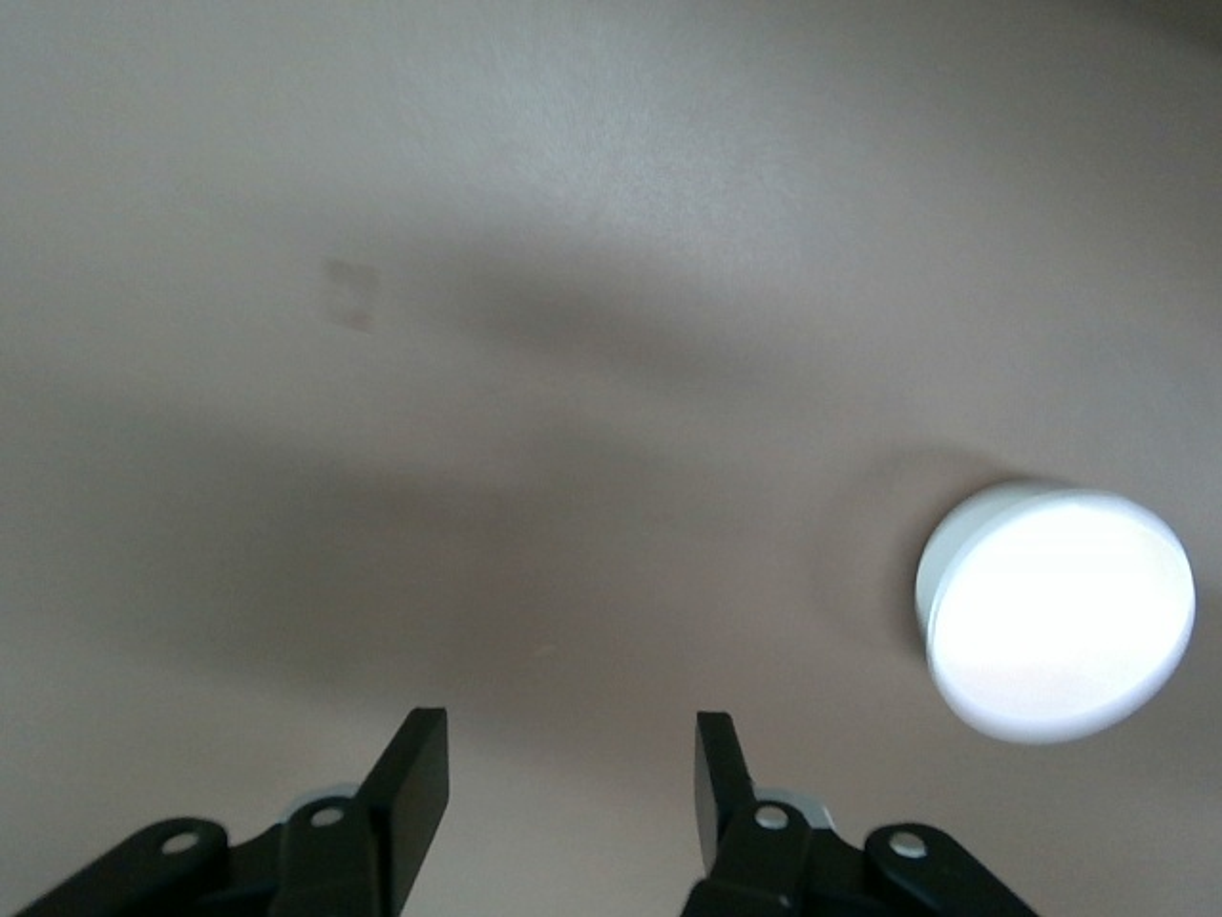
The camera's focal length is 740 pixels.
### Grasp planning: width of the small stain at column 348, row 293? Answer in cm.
About 2.5 cm, judging by the image.

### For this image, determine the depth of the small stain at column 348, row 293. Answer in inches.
Maybe 13.1 in.

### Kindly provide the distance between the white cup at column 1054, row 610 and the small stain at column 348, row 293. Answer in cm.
Just about 35.8 cm.

